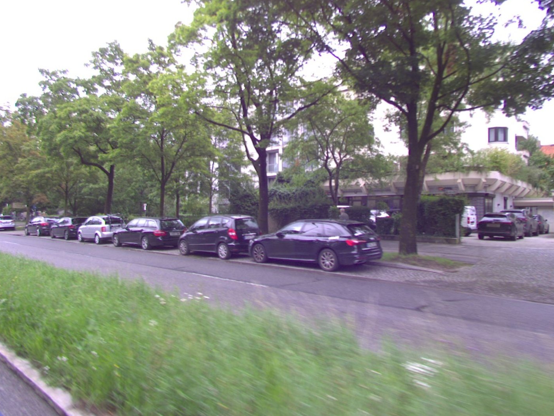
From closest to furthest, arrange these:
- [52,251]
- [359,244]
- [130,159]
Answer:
[359,244] < [52,251] < [130,159]

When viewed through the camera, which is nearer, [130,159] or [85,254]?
[85,254]

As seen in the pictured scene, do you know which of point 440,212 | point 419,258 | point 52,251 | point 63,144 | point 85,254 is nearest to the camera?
point 419,258

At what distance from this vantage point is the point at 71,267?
11643mm

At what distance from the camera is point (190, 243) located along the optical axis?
15.6 meters

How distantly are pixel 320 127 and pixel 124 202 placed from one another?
39.7m

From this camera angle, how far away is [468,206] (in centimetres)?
1850

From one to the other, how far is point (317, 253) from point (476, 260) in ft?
18.3

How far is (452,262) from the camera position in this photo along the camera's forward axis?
12265 mm

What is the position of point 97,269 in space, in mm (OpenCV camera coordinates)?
(-5008, 1677, 11076)

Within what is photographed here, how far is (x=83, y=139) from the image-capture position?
24.6 m

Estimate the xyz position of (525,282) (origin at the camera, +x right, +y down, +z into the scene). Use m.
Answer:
(6.19, 1.79, 9.63)

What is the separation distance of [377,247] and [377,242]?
0.15m

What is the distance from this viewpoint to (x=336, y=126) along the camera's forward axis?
2235 cm

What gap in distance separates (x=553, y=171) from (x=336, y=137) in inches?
1192

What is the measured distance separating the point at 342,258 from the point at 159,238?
32.4 feet

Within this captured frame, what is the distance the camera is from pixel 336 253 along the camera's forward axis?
1097cm

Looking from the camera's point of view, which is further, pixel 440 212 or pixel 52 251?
pixel 440 212

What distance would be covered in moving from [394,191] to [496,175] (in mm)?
7103

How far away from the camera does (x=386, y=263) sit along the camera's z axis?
39.4 feet

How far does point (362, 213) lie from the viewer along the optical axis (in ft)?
71.2

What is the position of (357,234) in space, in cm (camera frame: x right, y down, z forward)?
(223, 70, 1079)

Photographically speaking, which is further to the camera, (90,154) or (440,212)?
(90,154)
